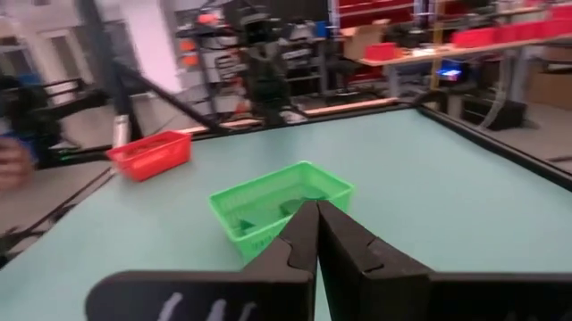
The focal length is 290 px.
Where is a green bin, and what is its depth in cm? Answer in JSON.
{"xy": [255, 208], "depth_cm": 38.2}
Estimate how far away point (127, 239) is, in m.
0.40
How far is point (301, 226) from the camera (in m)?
0.08
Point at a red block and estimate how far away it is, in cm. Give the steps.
Location: (380, 52)
Edge pixels: (365, 51), (395, 51)
Span in pixels = 395 − 365 = 30 px
Real span ≈ 24.1 cm
Distance = focal length × real span ÷ span in pixels = 290 × 24.1 ÷ 30 = 233.0 cm
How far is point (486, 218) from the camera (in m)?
0.33
